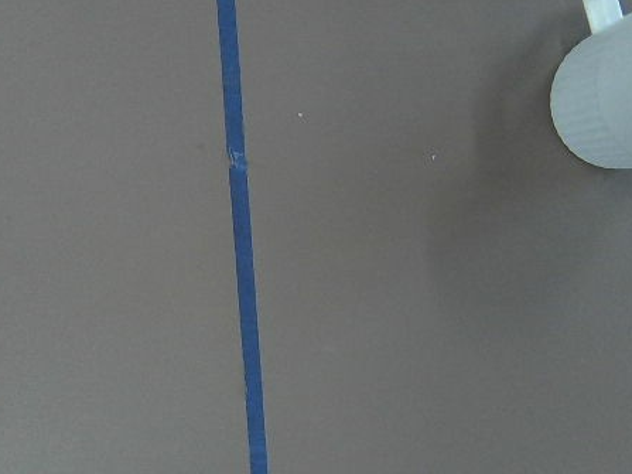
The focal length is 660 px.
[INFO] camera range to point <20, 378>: 0.36 meters
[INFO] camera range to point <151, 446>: 0.37 meters
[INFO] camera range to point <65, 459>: 0.36 meters
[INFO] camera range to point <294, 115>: 0.37 meters
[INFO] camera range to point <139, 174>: 0.36 meters
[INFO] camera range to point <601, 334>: 0.39 meters
